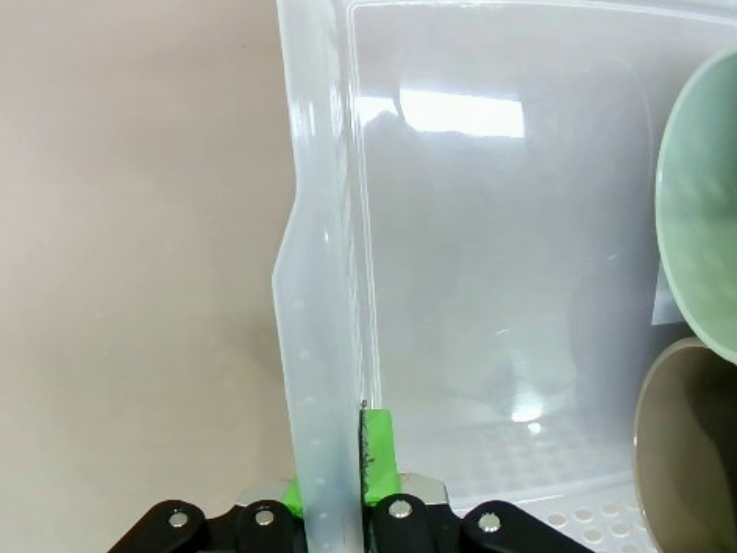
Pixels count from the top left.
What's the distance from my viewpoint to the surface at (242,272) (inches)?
8.2in
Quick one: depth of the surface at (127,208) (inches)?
8.0in
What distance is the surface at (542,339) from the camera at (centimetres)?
21.6cm
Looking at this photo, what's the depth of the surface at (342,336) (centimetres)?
11.3cm
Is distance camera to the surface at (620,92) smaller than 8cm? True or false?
false
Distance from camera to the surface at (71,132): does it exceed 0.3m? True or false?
false
